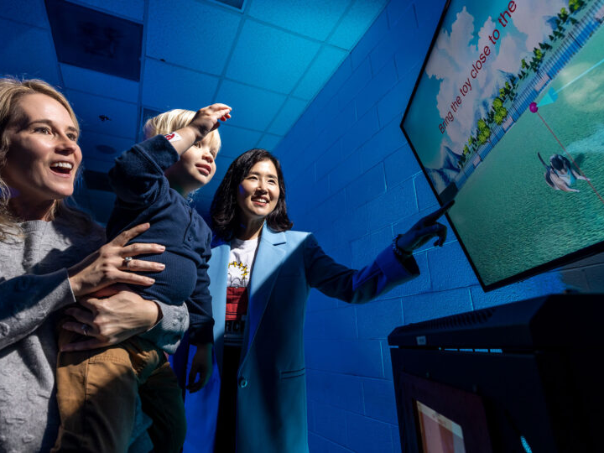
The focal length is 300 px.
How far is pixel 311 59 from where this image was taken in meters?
2.41

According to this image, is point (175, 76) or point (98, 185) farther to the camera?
point (98, 185)

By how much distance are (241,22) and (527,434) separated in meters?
2.57

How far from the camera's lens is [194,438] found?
1.28 m

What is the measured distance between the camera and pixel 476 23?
0.81 m

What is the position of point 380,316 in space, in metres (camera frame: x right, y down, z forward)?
(0.43, 0.49, 1.63)

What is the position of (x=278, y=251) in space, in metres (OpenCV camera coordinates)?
(-0.12, 0.12, 1.51)

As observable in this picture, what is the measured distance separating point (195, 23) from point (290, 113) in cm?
112

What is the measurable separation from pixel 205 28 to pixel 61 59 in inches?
50.0

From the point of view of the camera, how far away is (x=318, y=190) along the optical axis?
2.50 m

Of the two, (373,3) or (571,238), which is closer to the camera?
(571,238)

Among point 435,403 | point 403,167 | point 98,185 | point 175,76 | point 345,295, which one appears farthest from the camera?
point 98,185

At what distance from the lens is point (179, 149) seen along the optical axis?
978 millimetres

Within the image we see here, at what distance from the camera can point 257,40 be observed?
7.47ft

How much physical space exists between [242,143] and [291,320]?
2689 millimetres

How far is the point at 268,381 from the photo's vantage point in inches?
49.8

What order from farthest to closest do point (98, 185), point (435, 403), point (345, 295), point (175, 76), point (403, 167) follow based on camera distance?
point (98, 185) → point (175, 76) → point (403, 167) → point (345, 295) → point (435, 403)

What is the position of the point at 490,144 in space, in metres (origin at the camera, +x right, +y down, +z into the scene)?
(0.53, -0.23, 0.83)

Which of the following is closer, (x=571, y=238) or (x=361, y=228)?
(x=571, y=238)

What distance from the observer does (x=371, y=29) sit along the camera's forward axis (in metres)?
2.09

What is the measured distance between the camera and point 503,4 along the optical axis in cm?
72

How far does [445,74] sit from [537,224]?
1.84 ft

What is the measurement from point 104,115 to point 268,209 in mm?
2654
